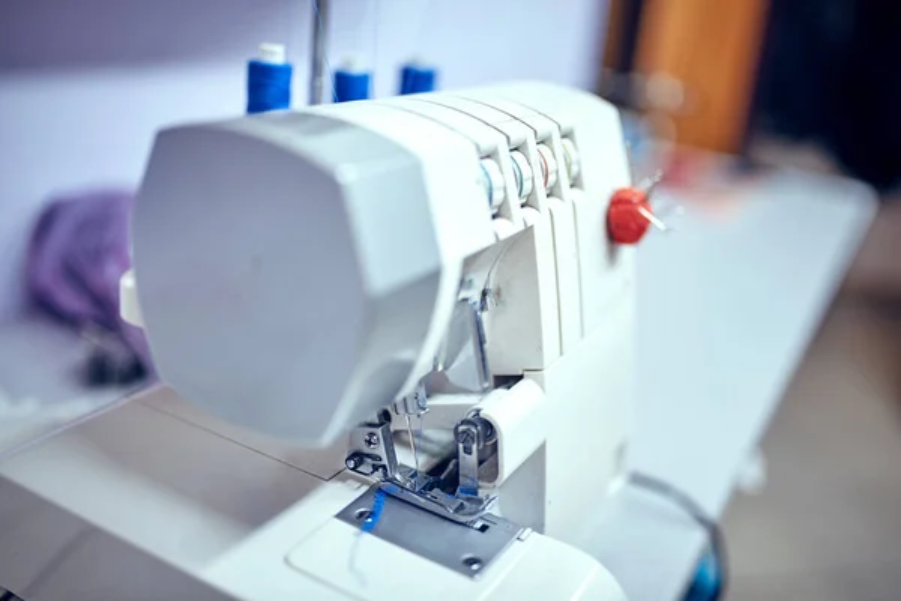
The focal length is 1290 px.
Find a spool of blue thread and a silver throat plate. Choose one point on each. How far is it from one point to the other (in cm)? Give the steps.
Spool of blue thread: pixel (269, 80), depth: about 64.0 cm
Silver throat plate: pixel (436, 534), depth: about 58.8 cm
Offset across the image: about 23.0 cm
Depth offset = 64.0 - 58.8 = 5.2 cm
Distance = sqrt(offset across the image^2 + depth offset^2) = sqrt(23.0^2 + 5.2^2) = 23.6 cm
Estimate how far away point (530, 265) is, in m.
0.610
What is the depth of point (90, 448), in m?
0.621
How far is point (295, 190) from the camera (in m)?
0.506
